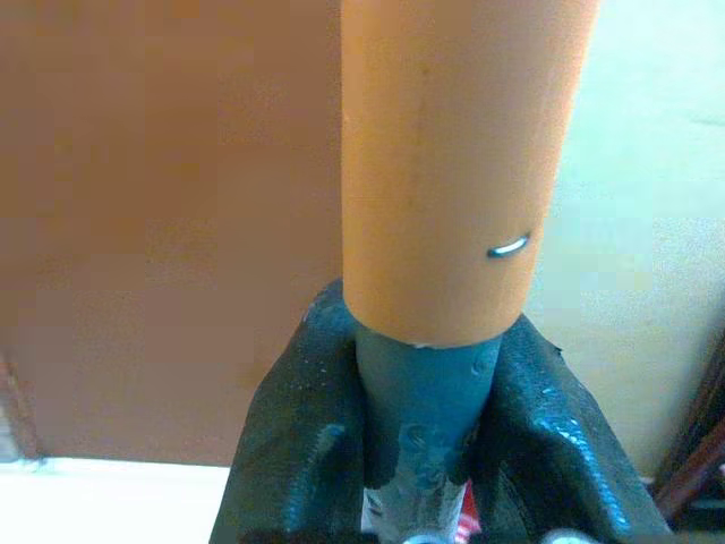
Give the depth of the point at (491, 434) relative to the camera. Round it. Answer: 3 inches.
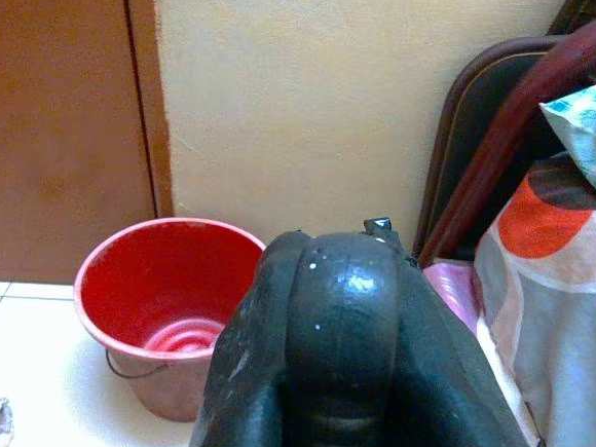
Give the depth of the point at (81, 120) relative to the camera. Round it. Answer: 26 inches.
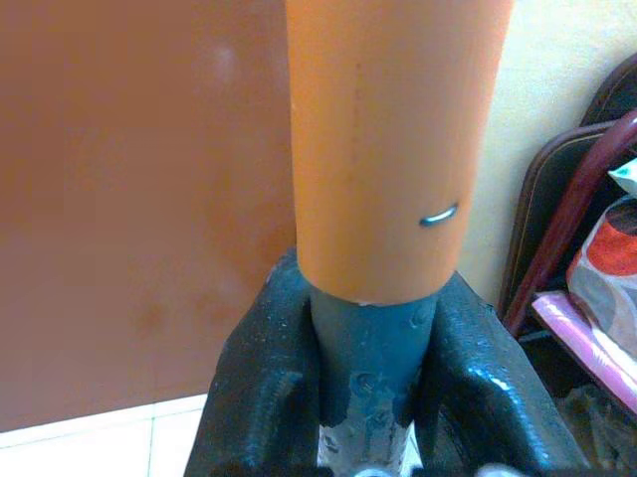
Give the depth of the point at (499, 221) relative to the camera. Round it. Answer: 36 inches.
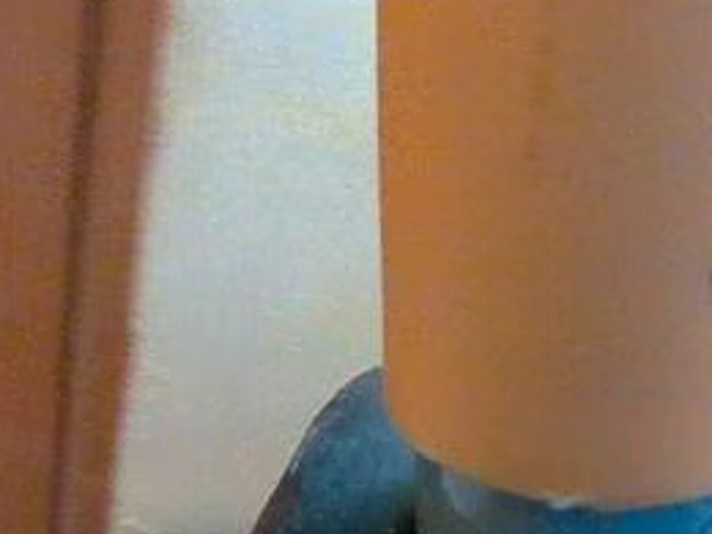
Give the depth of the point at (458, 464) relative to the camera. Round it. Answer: 2 inches.
